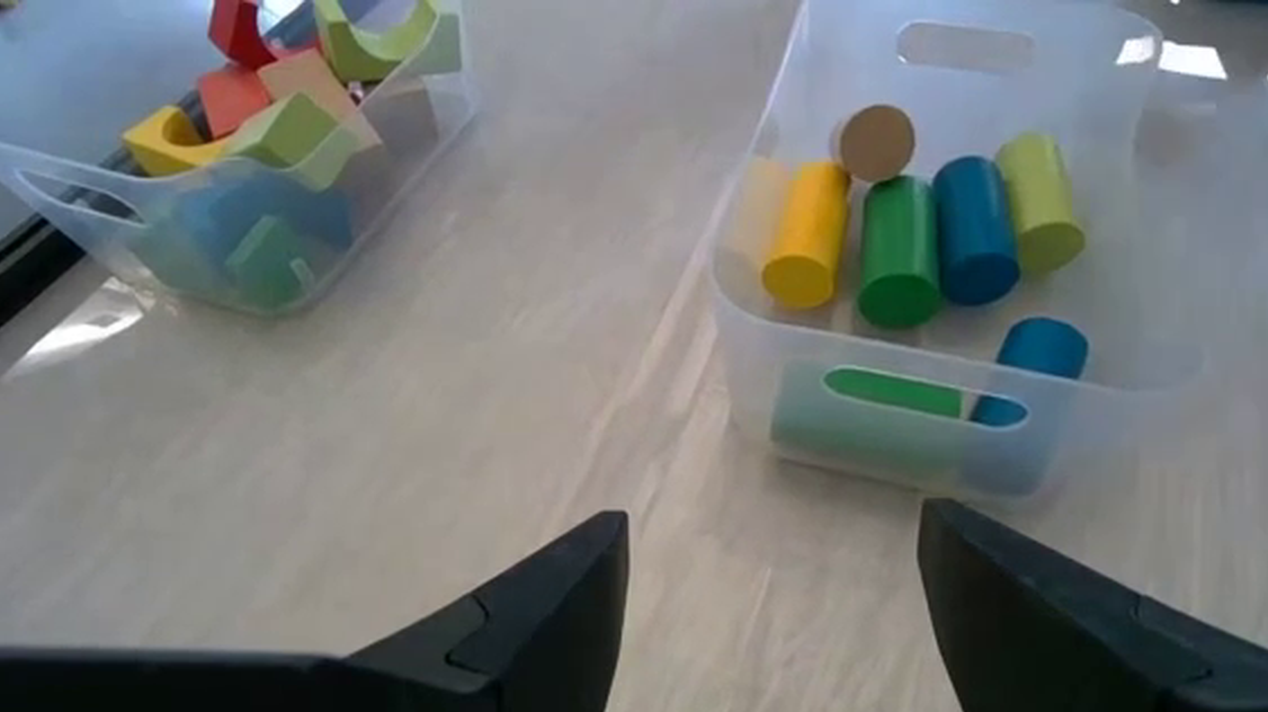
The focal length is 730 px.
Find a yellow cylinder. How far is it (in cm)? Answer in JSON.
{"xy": [798, 273], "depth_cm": 28.9}
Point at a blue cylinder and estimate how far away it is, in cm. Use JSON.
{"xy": [974, 206], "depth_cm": 29.2}
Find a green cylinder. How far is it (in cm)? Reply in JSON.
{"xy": [897, 300], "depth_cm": 28.1}
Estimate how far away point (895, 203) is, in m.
0.296
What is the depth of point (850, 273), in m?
0.311
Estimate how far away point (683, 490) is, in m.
0.263
